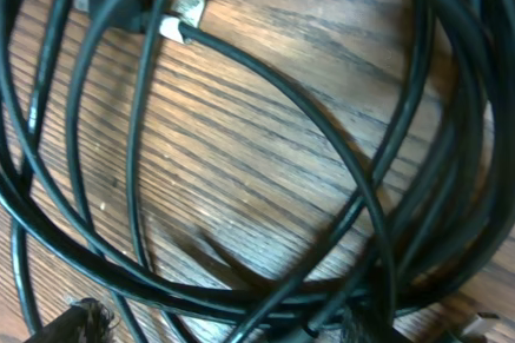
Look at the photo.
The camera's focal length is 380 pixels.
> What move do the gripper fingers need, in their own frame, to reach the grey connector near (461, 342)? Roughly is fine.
right by 56 millimeters, down by 3 millimeters, back by 4 millimeters
